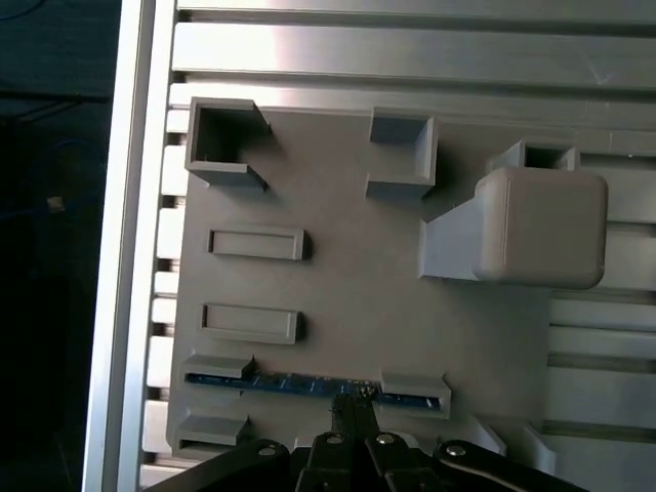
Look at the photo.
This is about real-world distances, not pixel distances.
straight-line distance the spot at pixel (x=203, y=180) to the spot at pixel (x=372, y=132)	10.4cm.
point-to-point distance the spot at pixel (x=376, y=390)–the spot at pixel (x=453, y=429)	5.3cm.
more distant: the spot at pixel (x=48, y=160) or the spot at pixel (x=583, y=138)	The spot at pixel (x=48, y=160).
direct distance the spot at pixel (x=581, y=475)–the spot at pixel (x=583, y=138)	19.5cm.
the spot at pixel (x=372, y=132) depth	22.5cm.
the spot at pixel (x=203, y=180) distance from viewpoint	24.4cm.
